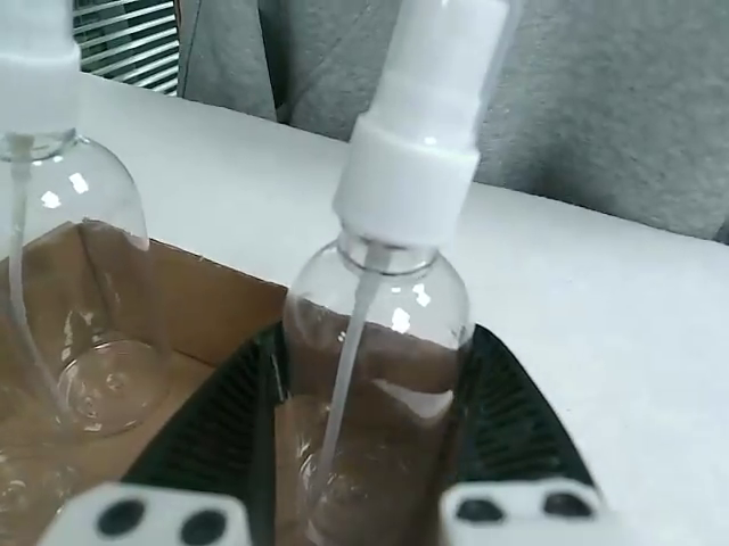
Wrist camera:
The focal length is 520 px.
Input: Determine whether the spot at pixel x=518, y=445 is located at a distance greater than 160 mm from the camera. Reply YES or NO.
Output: NO
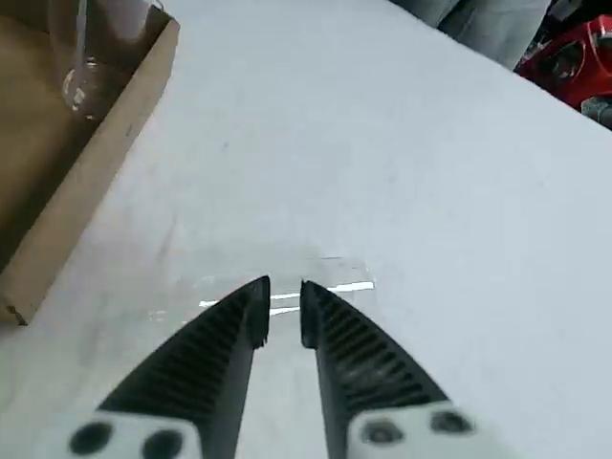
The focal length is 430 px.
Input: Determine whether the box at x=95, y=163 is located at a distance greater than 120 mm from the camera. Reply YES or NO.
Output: YES
